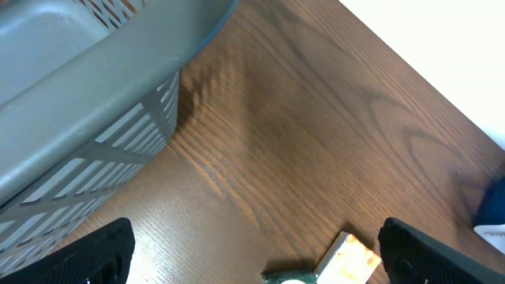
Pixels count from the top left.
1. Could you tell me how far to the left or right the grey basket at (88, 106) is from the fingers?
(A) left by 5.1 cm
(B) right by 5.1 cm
A
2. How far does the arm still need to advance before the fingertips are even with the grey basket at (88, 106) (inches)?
0.2 in
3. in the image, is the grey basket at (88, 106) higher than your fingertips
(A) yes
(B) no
A
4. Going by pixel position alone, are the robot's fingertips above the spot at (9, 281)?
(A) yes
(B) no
A
